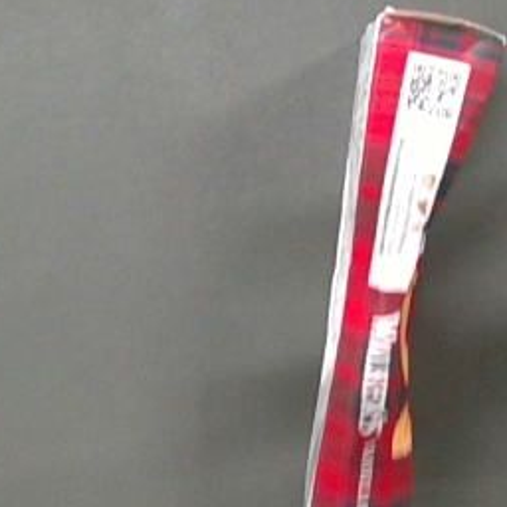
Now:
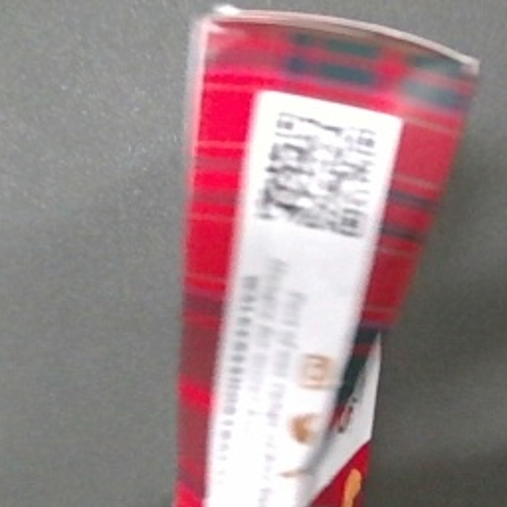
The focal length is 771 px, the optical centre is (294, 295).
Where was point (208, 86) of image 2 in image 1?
[382, 48]
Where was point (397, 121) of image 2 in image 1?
[469, 67]
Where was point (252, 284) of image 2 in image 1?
[401, 142]
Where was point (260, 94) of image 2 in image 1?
[408, 53]
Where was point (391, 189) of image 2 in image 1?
[465, 99]
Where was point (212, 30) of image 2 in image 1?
[385, 20]
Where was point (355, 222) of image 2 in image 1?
[449, 114]
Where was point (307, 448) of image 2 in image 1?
[423, 216]
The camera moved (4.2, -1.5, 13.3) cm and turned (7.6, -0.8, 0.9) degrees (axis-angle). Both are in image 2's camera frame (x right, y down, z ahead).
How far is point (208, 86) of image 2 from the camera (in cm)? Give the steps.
In image 1: (382, 48)
Lens distortion: small
Corrected for the turn = (382, 48) rotated by (-7.6, 0.8, -0.9) degrees = (387, 155)
Shift in x = 387 - 208 = 179 px
Pixels from centre = 387 - 294 = 93 px
Depth = (focal length * move right - pixels from centre * move ahead) / shift = (771 * 4.2 - 93 * 13.3) / 179 = (3238.2 - 1236.9) / 179 = 2001.3 / 179 = 11.2 cm
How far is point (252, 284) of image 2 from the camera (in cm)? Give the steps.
In image 1: (401, 142)
Lens distortion: small
Corrected for the turn = (401, 142) rotated by (-7.6, 0.8, -0.9) degrees = (408, 244)
Shift in x = 408 - 252 = 156 px
Pixels from centre = 408 - 294 = 114 px
Depth = (focal length * move right - pixels from centre * move ahead) / shift = (771 * 4.2 - 114 * 13.3) / 156 = (3238.2 - 1516.2) / 156 = 1722 / 156 = 11.0 cm
